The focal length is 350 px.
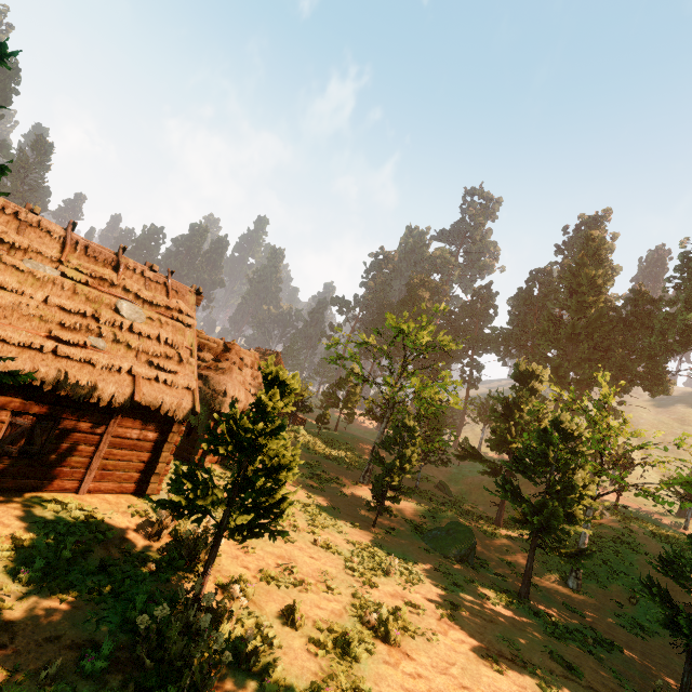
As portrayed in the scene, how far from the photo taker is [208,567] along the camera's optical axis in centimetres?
828

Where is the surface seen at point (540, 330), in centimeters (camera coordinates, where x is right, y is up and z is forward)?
(2694, 218, 4803)

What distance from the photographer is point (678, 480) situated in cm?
1784

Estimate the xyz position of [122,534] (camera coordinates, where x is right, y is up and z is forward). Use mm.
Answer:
(-6398, -5406, 9914)

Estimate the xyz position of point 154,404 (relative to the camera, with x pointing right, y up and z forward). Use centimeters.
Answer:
(-650, -200, 1173)

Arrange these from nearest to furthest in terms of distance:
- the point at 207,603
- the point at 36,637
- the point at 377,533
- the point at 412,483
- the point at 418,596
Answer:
the point at 36,637 → the point at 207,603 → the point at 418,596 → the point at 377,533 → the point at 412,483

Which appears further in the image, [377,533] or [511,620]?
[377,533]

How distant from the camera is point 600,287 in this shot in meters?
44.1

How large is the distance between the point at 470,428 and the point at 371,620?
238 feet

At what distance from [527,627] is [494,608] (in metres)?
1.19

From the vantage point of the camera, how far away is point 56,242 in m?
12.1

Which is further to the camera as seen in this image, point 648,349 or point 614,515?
point 648,349

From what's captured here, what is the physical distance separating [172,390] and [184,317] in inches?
143

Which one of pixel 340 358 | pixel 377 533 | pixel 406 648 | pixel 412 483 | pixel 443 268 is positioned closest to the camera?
pixel 406 648

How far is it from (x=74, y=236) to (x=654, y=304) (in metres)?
54.2

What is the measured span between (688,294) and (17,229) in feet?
168

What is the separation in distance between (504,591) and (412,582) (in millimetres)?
5523

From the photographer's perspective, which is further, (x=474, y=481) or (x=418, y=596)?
(x=474, y=481)

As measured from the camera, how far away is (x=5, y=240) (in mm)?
10609

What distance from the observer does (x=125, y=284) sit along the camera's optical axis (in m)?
13.2

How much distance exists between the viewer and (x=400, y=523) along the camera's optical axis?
20719 millimetres

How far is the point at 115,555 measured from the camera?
360 inches

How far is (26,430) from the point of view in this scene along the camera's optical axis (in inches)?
382
